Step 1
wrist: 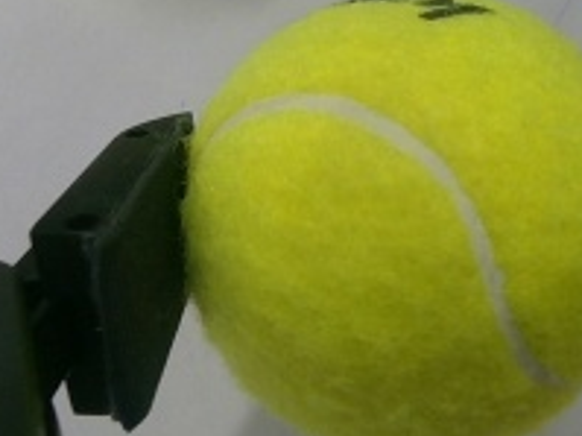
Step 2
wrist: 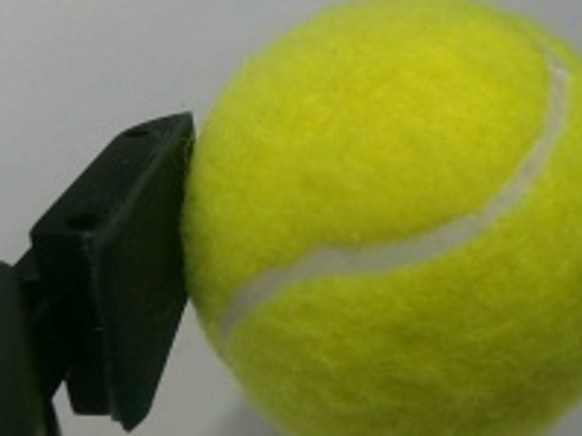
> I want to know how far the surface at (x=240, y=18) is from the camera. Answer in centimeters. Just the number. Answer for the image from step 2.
21.3
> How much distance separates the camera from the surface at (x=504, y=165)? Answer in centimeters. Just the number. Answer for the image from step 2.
7.6
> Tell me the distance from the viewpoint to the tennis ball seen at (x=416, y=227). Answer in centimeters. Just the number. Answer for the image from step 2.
7.6
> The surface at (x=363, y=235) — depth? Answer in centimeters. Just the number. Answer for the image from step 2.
7.8
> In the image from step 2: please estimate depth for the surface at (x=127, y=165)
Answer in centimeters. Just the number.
9.4
